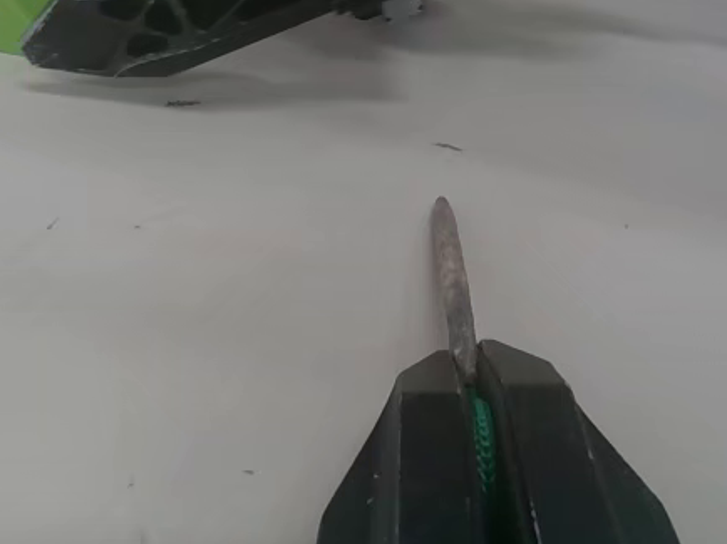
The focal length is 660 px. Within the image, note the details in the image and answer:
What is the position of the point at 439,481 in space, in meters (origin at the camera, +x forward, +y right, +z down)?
(0.063, 0.007, 0.020)

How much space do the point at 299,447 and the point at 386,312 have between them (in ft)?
0.097

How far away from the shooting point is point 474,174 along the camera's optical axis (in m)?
0.146

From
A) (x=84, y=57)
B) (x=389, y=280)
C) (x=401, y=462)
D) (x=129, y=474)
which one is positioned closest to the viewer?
(x=401, y=462)

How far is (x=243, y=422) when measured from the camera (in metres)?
0.100

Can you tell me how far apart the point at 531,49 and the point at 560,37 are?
13 mm

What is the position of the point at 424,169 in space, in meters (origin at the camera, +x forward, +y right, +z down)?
(0.146, 0.014, -0.022)

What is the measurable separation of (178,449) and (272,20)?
10.0cm

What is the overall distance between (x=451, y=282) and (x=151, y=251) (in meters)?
0.056

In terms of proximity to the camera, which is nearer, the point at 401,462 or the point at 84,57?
the point at 401,462

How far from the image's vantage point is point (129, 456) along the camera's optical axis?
9.7 cm

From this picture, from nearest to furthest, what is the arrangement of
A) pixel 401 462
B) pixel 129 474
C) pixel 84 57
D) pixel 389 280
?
pixel 401 462 < pixel 129 474 < pixel 389 280 < pixel 84 57

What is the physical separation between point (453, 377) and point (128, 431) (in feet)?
0.168

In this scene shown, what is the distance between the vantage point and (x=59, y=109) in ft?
0.518

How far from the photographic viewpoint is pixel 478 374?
9.0cm

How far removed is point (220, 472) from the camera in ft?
0.311

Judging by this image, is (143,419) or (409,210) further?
(409,210)

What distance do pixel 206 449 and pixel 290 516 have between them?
0.016m

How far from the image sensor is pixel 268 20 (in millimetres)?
153

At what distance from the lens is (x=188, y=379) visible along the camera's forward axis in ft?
0.348

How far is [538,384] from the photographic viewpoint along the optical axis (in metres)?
0.076

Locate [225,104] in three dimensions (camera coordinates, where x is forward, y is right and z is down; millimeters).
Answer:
(160, -32, -39)

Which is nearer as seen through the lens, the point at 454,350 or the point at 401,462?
the point at 401,462
